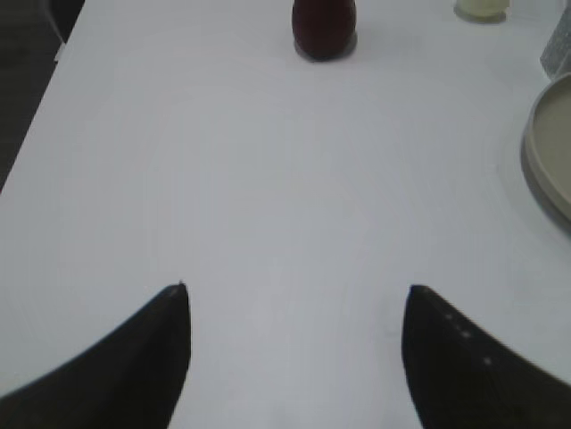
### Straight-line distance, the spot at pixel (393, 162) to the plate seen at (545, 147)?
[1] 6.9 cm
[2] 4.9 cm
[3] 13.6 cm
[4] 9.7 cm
3

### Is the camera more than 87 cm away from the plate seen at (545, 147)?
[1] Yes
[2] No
2

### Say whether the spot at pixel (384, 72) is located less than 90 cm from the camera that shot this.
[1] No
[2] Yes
2

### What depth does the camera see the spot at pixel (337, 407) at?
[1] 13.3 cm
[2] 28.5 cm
2

